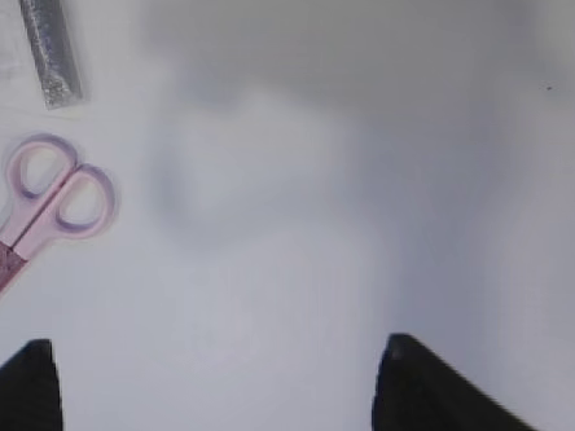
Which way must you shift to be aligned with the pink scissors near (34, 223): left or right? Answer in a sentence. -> To center on the pink scissors near (34, 223), the arm must translate left.
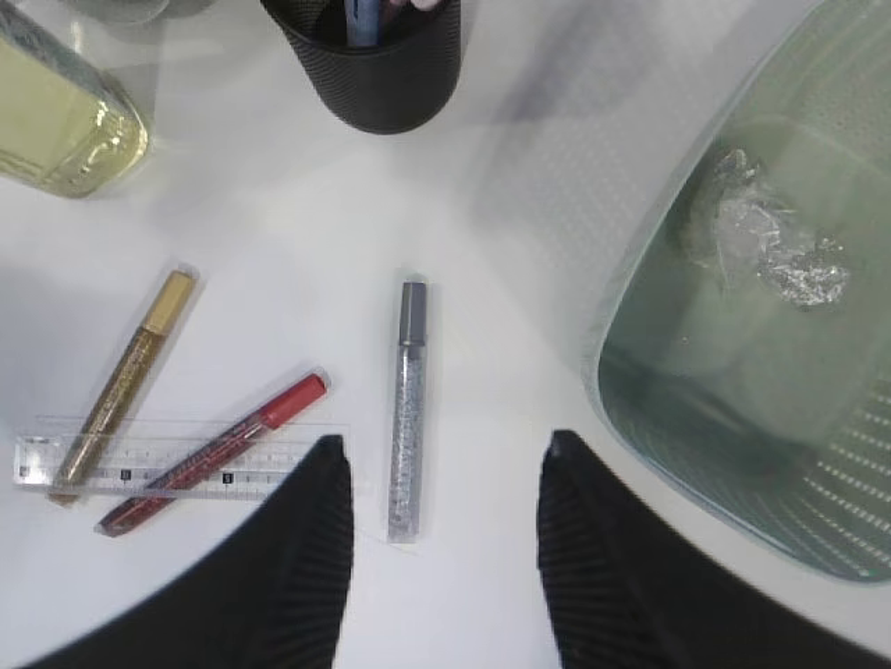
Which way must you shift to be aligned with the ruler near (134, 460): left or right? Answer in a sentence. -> To center on the ruler near (134, 460), the arm must translate left.
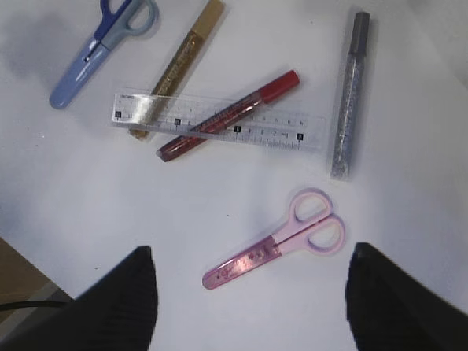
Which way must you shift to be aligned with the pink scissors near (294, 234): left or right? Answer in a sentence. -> To center on the pink scissors near (294, 234), the arm must translate right.
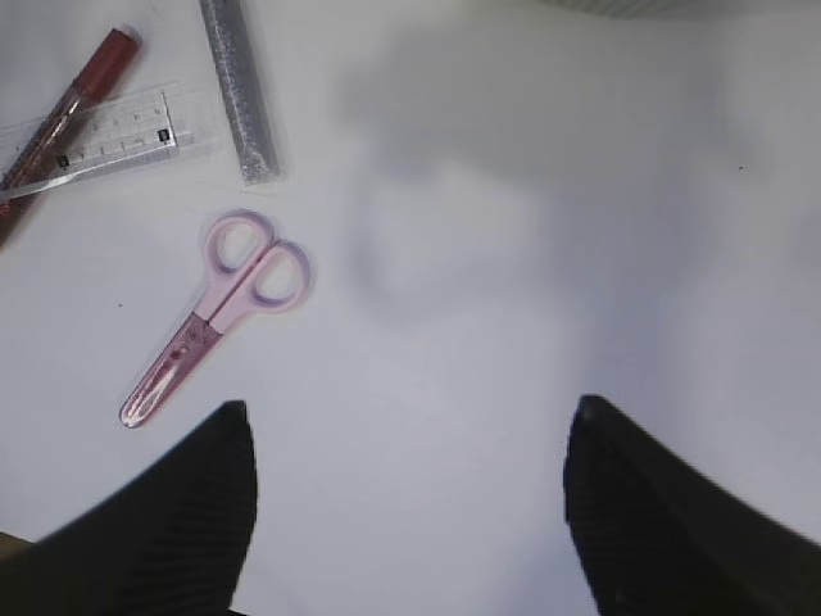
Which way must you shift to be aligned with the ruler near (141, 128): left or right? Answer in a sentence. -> To center on the ruler near (141, 128), the arm must translate left.
